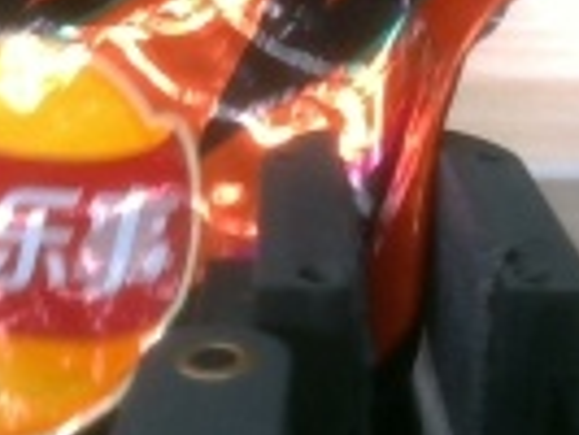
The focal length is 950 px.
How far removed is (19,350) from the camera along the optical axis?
12.4cm

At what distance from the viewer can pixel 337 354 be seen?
0.08m

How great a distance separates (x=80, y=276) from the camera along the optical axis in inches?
4.95

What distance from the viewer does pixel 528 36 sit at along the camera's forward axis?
0.31 metres

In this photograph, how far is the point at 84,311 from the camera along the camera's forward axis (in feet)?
0.41

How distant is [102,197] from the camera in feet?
0.42

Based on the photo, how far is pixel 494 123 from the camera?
294 millimetres
